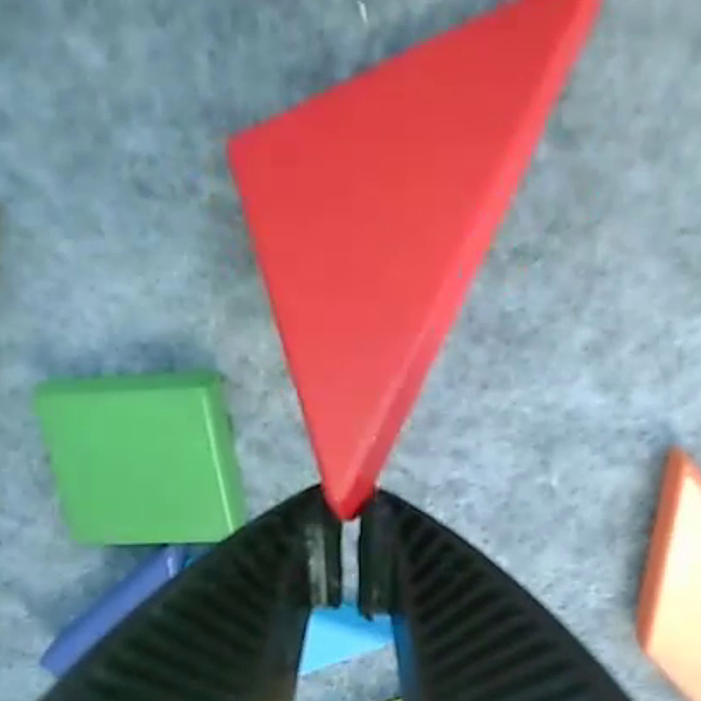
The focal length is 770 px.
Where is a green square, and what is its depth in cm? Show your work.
Location: (145, 468)
Opposite edges: (52, 465), (233, 456)
Span in the image = sqrt((233 - 52)^2 + (465 - 456)^2) = 181 px
Actual span ≈ 3.6 cm
Depth = focal length * actual span / span in the image = 770 * 3.6 / 181 = 15.3 cm
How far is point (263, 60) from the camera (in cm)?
13.6
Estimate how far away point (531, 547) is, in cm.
17.2
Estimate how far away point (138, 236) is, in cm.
14.8
